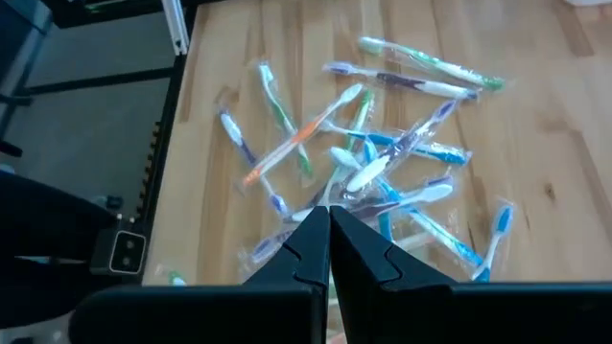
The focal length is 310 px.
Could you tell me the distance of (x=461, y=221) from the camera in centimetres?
31.9

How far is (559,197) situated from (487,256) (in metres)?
0.099

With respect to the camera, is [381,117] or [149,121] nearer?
[381,117]

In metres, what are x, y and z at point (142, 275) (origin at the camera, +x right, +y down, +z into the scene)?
(-0.188, 0.119, 0.357)

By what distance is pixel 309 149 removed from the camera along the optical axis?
377 millimetres

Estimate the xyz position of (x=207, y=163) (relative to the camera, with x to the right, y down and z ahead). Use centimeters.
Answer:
(-12.6, -1.1, 40.0)

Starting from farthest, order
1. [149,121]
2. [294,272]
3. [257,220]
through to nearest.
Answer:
[149,121] > [257,220] > [294,272]

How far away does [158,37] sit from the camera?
5.859 feet

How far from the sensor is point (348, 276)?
0.082 metres

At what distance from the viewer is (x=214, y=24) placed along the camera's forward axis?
1.646ft

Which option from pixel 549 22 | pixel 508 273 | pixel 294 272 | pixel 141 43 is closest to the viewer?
pixel 294 272

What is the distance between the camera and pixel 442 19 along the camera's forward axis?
423 mm

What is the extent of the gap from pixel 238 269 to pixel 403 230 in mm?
179

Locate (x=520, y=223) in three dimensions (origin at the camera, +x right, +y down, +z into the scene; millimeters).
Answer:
(213, 51, 309)

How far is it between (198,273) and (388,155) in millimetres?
246

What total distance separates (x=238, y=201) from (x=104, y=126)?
1581 mm

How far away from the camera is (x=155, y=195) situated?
1.302 feet

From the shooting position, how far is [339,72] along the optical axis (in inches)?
16.42

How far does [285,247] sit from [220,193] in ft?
1.056

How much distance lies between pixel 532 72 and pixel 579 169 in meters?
0.127

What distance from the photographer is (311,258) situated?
0.069 m

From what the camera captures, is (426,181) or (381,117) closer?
(426,181)

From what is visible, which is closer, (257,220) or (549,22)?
(257,220)
